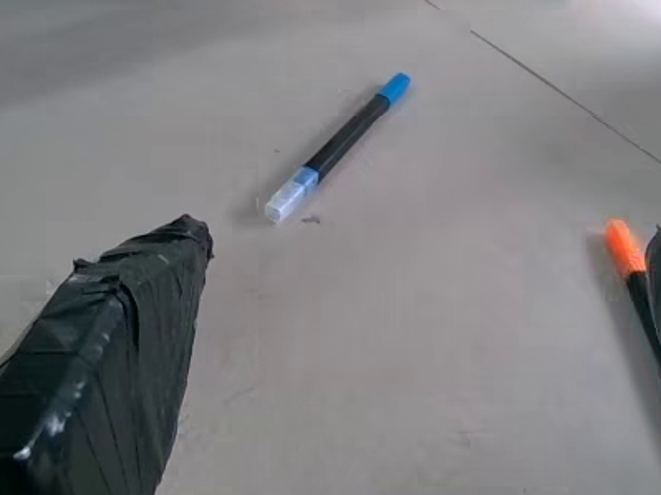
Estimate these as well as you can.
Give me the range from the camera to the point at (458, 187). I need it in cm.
32.1 centimeters

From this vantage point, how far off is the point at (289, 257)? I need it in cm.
27.7 centimeters

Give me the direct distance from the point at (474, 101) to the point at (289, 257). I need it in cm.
16.7 centimeters

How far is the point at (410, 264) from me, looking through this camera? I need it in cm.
28.3 centimeters

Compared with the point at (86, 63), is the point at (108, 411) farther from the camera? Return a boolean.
false

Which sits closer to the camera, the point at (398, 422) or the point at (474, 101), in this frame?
the point at (398, 422)

